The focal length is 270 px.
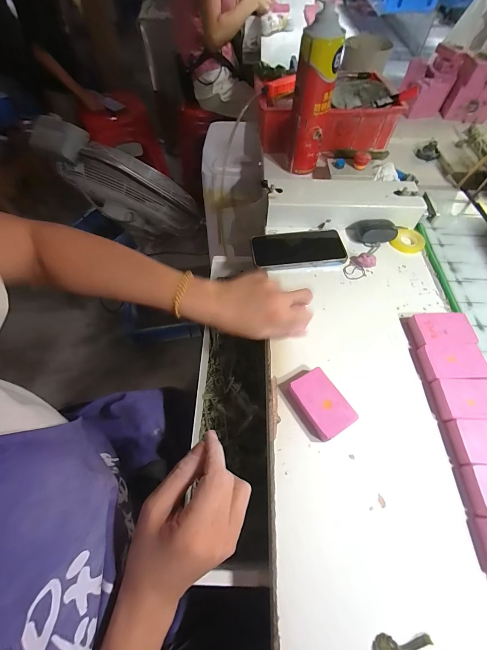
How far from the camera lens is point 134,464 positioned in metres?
0.348

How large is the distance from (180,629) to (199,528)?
223mm

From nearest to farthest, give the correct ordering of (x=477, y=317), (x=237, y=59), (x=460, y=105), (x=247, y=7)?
(x=477, y=317), (x=460, y=105), (x=247, y=7), (x=237, y=59)

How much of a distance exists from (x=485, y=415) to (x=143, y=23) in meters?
2.100

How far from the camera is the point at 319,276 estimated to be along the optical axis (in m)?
0.412

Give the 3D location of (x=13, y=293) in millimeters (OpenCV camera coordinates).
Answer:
(-990, -134, 1162)

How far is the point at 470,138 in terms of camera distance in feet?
1.948

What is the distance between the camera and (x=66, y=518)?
0.619 ft

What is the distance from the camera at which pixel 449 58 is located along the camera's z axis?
65.6 cm

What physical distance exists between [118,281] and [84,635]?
292 mm

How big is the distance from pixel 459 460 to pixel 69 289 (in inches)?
17.77

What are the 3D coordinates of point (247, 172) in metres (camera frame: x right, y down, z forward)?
(0.011, -0.382, 0.677)

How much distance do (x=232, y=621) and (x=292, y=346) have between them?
33.6cm

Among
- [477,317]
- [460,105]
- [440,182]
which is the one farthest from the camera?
[460,105]

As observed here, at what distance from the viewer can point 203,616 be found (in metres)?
0.316

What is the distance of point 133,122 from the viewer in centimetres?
129.5

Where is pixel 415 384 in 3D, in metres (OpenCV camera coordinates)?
(0.210, 0.072, 0.329)

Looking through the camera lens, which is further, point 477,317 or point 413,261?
point 413,261

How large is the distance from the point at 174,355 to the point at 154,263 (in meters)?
0.904

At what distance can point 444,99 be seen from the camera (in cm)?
68.6

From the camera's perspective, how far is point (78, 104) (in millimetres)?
1250

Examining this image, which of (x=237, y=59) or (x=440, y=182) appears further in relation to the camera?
(x=237, y=59)

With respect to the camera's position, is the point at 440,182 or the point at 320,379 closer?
the point at 320,379
